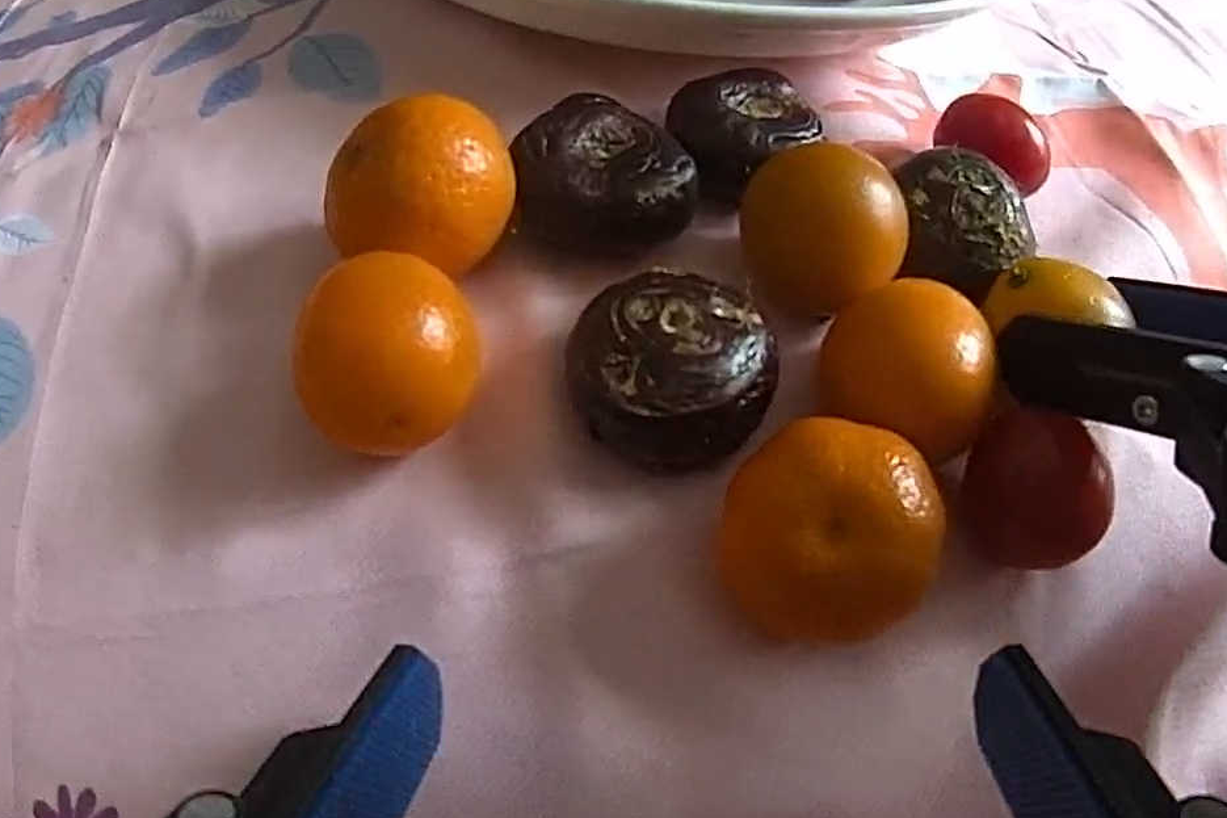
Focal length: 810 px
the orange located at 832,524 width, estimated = 0.036 m.
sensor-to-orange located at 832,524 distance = 0.121 m.
